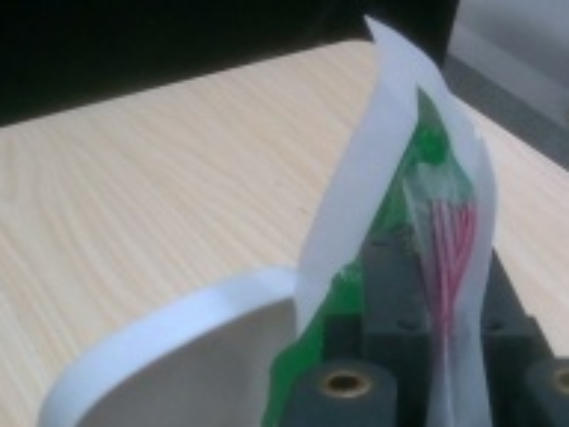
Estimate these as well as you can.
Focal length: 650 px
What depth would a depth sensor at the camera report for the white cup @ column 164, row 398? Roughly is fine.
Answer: approx. 13cm
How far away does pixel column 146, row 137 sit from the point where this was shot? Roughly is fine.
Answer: approx. 49cm
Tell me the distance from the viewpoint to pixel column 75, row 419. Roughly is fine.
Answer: approx. 12cm
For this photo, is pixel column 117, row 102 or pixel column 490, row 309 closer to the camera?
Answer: pixel column 490, row 309
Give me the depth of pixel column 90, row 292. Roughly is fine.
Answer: approx. 38cm
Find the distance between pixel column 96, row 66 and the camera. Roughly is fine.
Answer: approx. 84cm
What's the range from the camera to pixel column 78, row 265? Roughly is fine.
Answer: approx. 39cm
